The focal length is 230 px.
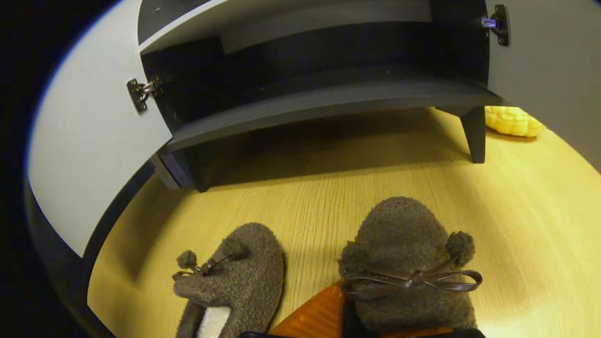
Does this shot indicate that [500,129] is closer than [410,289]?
No

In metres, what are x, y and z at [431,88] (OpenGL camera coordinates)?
(0.146, 0.112, -0.212)

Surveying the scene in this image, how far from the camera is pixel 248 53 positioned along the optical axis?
480 mm

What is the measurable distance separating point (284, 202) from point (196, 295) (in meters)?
0.191

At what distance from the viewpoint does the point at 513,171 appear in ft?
0.686

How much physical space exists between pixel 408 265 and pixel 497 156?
30.0 centimetres

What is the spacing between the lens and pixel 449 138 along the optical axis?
1.040ft

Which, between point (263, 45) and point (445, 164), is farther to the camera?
point (263, 45)

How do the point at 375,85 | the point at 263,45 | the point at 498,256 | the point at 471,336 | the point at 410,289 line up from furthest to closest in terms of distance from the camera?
1. the point at 263,45
2. the point at 375,85
3. the point at 498,256
4. the point at 410,289
5. the point at 471,336

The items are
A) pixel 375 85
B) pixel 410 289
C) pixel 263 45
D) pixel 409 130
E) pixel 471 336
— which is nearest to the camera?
pixel 471 336

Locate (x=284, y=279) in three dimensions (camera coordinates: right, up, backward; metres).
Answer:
(-0.023, -0.127, -0.205)

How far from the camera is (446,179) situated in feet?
0.802

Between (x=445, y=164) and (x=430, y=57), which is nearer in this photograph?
(x=445, y=164)

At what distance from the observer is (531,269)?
0.334ft

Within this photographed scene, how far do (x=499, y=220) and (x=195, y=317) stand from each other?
1.105 feet

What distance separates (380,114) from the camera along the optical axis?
0.451 meters

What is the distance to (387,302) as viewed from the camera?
0.266 ft

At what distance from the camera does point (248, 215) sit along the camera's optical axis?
0.303 metres

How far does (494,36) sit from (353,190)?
284 mm

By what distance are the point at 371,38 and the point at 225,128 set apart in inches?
15.38

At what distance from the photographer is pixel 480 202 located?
19.6 centimetres

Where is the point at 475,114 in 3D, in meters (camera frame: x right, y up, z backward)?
(0.221, 0.089, -0.216)

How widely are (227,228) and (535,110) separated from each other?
393 millimetres
